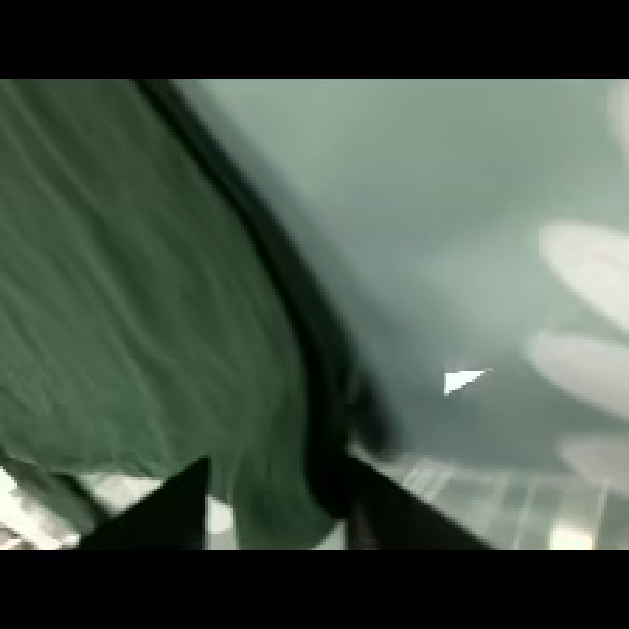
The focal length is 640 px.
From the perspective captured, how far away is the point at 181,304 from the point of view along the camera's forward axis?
19.8cm

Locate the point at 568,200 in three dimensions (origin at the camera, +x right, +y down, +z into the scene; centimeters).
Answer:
(4.6, -2.3, 10.0)

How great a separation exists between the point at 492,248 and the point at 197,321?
0.104 metres

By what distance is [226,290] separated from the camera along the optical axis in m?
0.180

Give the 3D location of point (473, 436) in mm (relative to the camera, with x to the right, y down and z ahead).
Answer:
(48, 21, 153)

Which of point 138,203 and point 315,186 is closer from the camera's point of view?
point 315,186

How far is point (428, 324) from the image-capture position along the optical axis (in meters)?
0.139

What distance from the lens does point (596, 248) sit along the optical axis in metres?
0.103

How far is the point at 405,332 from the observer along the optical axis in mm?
145

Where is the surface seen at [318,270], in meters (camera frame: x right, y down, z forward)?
(0.011, -0.018, 0.151)

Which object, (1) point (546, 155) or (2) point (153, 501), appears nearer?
(1) point (546, 155)

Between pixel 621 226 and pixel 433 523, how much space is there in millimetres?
76

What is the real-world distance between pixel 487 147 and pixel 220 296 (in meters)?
0.095

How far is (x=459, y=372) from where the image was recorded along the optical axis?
142 millimetres

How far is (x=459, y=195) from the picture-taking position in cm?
11.2

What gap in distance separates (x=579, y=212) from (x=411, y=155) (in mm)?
29

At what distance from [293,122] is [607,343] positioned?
71 millimetres

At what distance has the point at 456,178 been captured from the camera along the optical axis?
0.362 feet

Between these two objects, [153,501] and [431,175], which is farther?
[153,501]

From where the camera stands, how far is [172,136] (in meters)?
0.156

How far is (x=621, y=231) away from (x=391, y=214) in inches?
1.61
